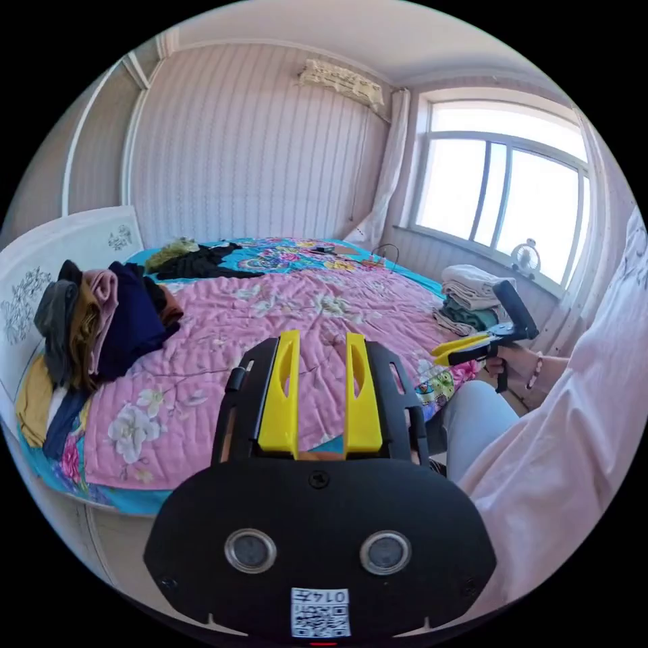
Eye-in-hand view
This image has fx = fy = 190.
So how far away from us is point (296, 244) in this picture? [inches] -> approximately 71.6 in
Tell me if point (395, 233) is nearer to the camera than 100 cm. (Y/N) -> N
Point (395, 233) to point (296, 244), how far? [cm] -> approximately 141.1 cm
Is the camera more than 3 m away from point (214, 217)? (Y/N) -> N
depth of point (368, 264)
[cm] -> approximately 153.9 cm
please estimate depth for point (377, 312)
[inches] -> approximately 32.0 in
